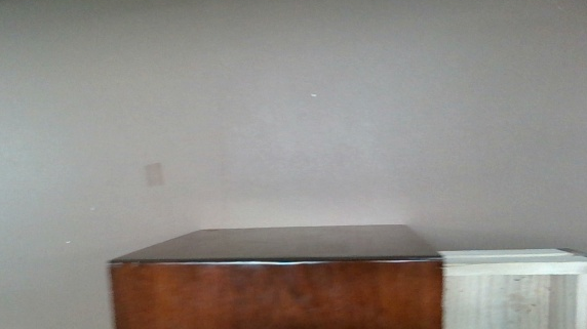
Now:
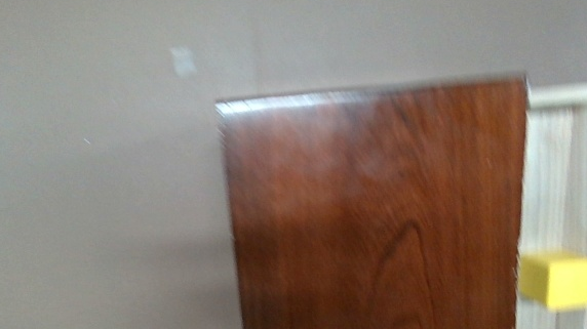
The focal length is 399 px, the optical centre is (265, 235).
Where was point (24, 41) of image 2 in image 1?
[24, 152]
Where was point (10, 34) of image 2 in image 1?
[14, 145]
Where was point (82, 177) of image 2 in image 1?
[62, 274]
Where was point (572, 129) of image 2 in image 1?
[549, 293]
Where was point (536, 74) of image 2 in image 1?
[538, 202]
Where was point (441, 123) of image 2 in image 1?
[337, 302]
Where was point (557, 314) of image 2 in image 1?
out of view
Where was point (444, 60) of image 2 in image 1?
[424, 183]
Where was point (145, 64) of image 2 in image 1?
[121, 175]
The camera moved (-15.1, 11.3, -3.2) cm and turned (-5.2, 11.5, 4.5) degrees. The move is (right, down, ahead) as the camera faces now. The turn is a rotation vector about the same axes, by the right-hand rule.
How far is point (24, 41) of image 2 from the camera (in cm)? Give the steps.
Match in image 1: (24, 152)
Lens distortion: small
Corrected for the turn = (24, 152) rotated by (5.2, -11.5, -4.5) degrees = (-119, 123)
Disparity in x = -119 − 24 = -143 px
Pixels from centre = -119 − 265 = -384 px
Depth = (focal length × move right − pixels from centre × move ahead) / disparity = (399 × (-15.1) − (-384) × (-3.2)) / (-143) = (-6024.9 − 1228.8) / (-143) = -7253.7 / (-143) = 50.7 cm
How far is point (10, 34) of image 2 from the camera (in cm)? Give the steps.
Match in image 1: (14, 145)
Lens distortion: small
Corrected for the turn = (14, 145) rotated by (5.2, -11.5, -4.5) degrees = (-135, 114)
Disparity in x = -135 − 10 = -145 px
Pixels from centre = -135 − 265 = -400 px
Depth = (focal length × move right − pixels from centre × move ahead) / disparity = (399 × (-15.1) − (-400) × (-3.2)) / (-145) = (-6024.9 − 1280) / (-145) = -7304.9 / (-145) = 50.4 cm
